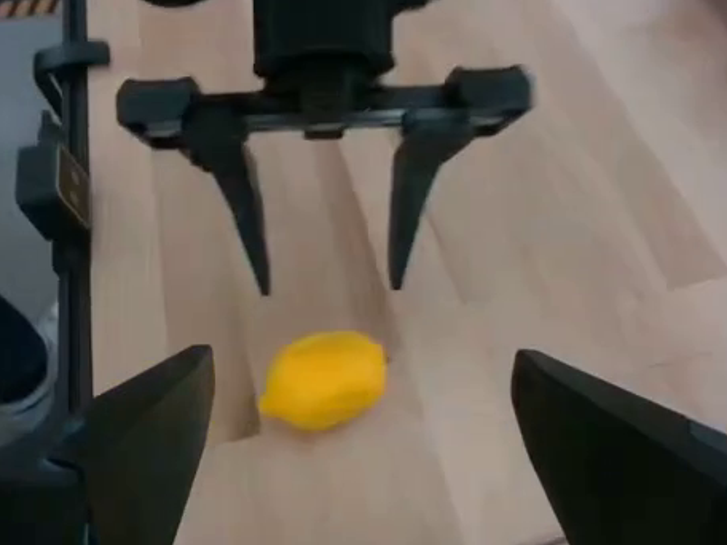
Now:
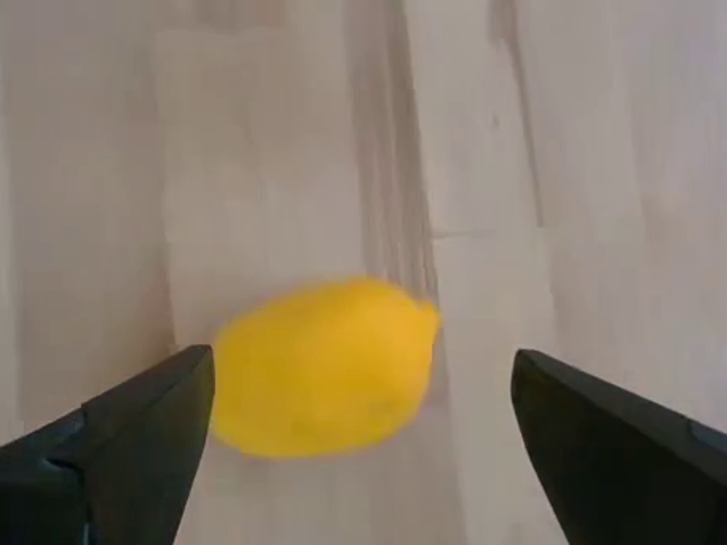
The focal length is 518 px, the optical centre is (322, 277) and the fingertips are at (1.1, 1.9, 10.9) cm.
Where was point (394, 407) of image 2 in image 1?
[366, 396]
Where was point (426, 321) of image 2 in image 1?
[378, 347]
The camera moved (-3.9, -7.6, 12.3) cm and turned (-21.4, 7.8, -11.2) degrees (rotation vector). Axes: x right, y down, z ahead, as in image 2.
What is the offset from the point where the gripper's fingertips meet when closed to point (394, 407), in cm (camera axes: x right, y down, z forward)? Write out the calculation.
In image 1: (366, 396)
Lens distortion: small
With the camera's turn undone = (366, 396) rotated by (21.4, -7.8, 11.2) degrees = (290, 200)
Parallax in y = 200 - 407 = -207 px
Pixels from centre = 200 - 277 = -77 px
Depth = (focal length × move down - pixels from centre × move ahead) / parallax = (518 × (-7.6) - (-77) × 12.3) / (-207) = (-3936.8 - (-947.1)) / (-207) = -2989.7 / (-207) = 14.4 cm
Right of the camera = (x - centre x) × depth / focal length = (394 - 322) × 14.4 / 518 = 2.0 cm
Down from the camera = (y - centre y) × depth / focal length = (407 - 277) × 14.4 / 518 = 3.6 cm
From the fingertips = (right, down, depth) - fingertips = (2.0, 3.6, 14.4) - (1.1, 1.9, 10.9) = (0.9, 1.7, 3.5) cm
Would the fingertips close on that exact spot? no
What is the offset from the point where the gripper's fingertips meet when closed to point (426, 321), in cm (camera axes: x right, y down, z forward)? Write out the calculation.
In image 1: (378, 347)
Lens distortion: small
With the camera's turn undone = (378, 347) rotated by (21.4, -7.8, 11.2) degrees = (312, 155)
Parallax in y = 155 - 321 = -166 px
Pixels from centre = 155 - 277 = -122 px
Depth = (focal length × move down - pixels from centre × move ahead) / parallax = (518 × (-7.6) - (-122) × 12.3) / (-166) = (-3936.8 - (-1500.6)) / (-166) = -2436.2 / (-166) = 14.7 cm
Right of the camera = (x - centre x) × depth / focal length = (426 - 322) × 14.7 / 518 = 3.0 cm
Down from the camera = (y - centre y) × depth / focal length = (321 - 277) × 14.7 / 518 = 1.2 cm
From the fingertips = (right, down, depth) - fingertips = (3.0, 1.2, 14.7) - (1.1, 1.9, 10.9) = (1.9, -0.7, 3.8) cm
Would the fingertips close on that exact spot? no
